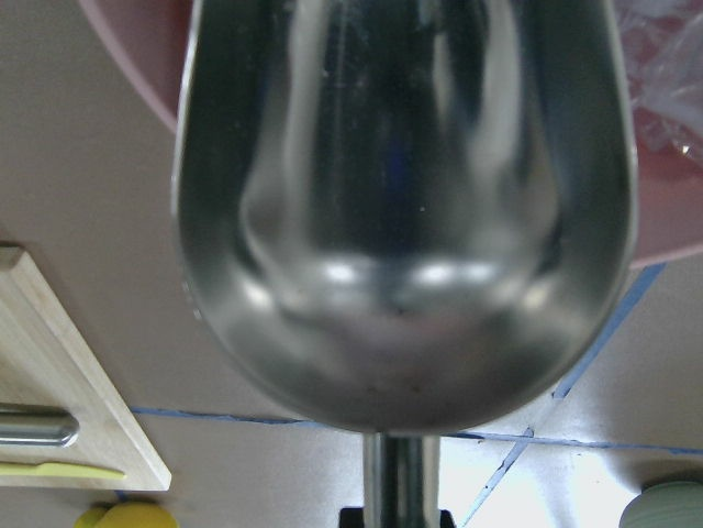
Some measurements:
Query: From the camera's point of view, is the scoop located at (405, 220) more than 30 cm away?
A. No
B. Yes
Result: A
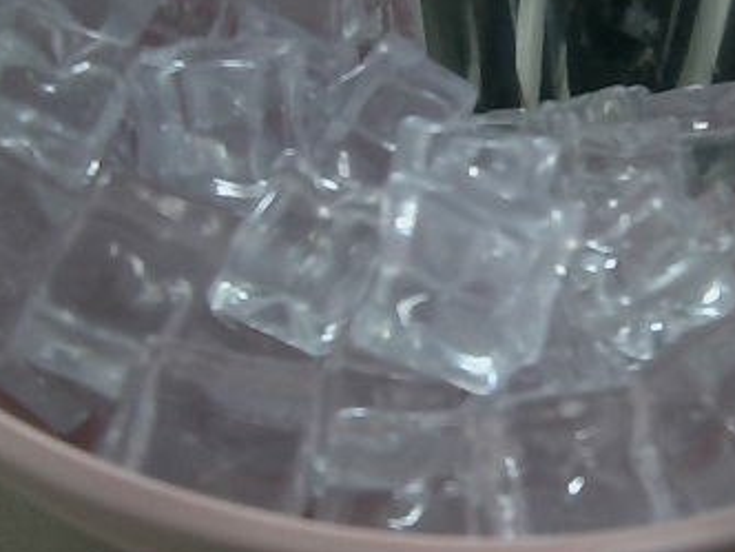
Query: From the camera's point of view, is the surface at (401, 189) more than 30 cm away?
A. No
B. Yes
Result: A
